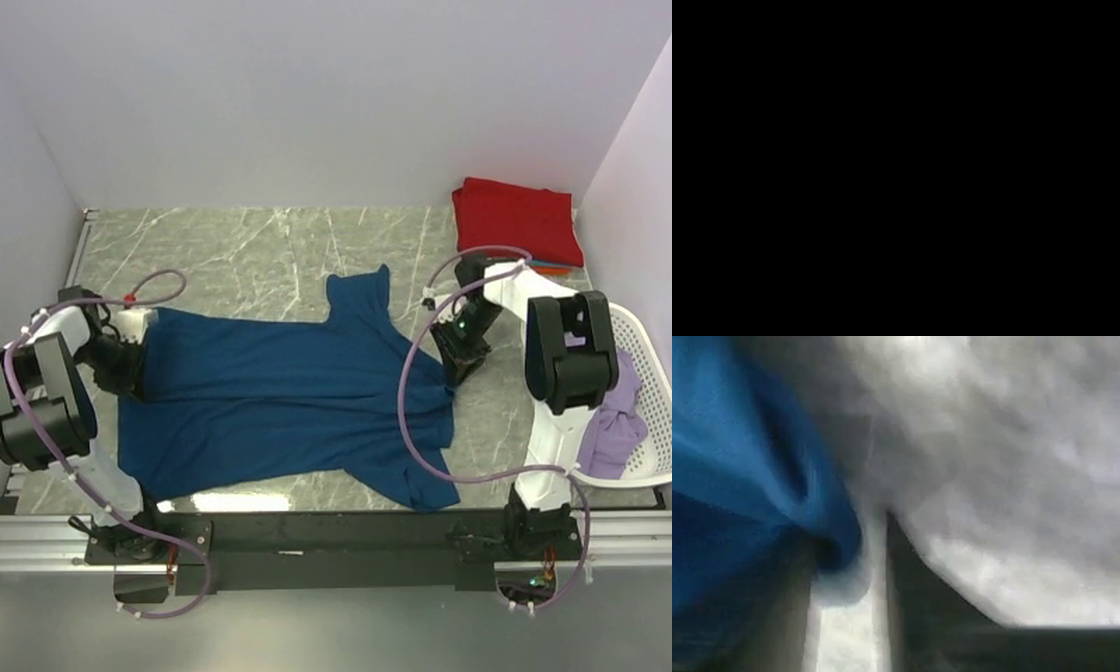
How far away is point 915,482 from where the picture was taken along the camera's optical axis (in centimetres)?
14.0

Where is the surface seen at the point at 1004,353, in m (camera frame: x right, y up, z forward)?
(0.018, 0.025, 0.102)

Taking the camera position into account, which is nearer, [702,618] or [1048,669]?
[1048,669]

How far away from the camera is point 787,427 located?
0.121m

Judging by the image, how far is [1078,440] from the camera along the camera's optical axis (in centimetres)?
11.3

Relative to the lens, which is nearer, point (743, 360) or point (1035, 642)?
point (1035, 642)

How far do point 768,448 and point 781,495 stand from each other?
1.3 centimetres

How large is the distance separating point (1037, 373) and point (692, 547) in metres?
0.092

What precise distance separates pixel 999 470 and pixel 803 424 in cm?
4.1

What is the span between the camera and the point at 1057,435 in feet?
0.375

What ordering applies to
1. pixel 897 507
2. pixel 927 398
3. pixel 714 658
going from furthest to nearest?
1. pixel 897 507
2. pixel 927 398
3. pixel 714 658

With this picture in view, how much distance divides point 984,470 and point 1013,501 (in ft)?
0.036

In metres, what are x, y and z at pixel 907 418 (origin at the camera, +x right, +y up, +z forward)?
(0.002, 0.017, 0.123)

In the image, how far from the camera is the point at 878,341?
4.26 inches

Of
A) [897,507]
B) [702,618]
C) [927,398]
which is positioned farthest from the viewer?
[897,507]

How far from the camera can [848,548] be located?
148 millimetres

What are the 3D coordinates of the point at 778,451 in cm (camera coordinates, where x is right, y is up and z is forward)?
(-2.4, 1.1, 12.3)

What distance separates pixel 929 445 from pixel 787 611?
0.053 metres

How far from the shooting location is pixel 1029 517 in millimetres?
138

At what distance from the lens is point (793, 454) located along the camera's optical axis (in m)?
0.124

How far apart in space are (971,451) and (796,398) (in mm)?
38

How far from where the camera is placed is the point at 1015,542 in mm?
147

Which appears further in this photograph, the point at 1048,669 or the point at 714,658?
the point at 714,658
